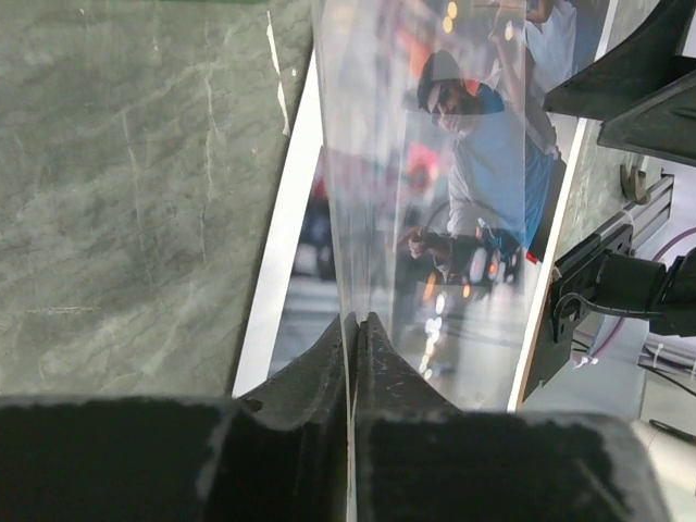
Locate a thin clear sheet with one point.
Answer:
[375,163]

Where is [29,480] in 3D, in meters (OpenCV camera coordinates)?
(-0.021, 0.015, 0.032)

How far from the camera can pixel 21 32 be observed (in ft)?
0.472

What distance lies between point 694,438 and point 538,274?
0.590 metres

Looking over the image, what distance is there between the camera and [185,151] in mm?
183

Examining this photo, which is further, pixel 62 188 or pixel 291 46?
pixel 291 46

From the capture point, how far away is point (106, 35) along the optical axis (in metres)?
0.158

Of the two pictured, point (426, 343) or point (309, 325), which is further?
point (426, 343)

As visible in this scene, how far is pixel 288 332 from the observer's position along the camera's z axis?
229 mm

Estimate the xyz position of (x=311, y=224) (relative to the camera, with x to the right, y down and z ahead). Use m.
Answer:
(-0.017, -0.017, 0.225)

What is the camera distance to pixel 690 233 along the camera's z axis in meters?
0.665

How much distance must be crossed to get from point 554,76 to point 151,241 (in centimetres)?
32.0

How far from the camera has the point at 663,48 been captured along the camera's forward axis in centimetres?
29.4

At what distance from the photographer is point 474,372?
1.177 ft

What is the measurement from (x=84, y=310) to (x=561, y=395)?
50.4 centimetres

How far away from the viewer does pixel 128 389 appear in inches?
7.41

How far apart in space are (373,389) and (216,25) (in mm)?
157

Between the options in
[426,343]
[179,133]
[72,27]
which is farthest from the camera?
[426,343]
